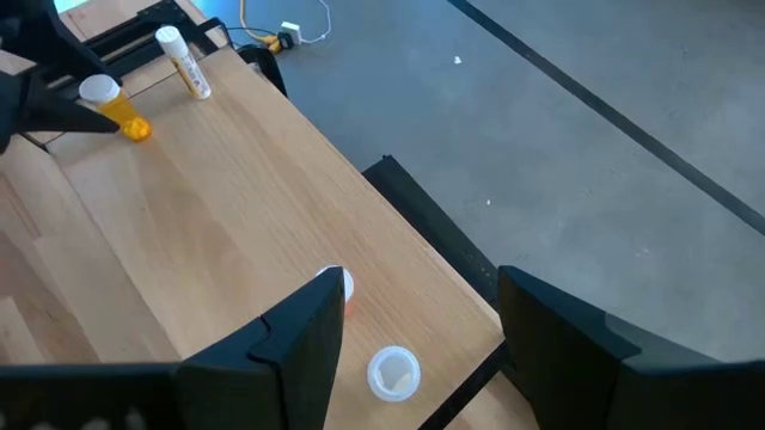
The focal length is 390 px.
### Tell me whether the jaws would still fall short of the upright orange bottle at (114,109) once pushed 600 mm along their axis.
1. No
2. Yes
1

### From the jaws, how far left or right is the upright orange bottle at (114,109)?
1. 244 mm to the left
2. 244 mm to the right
1

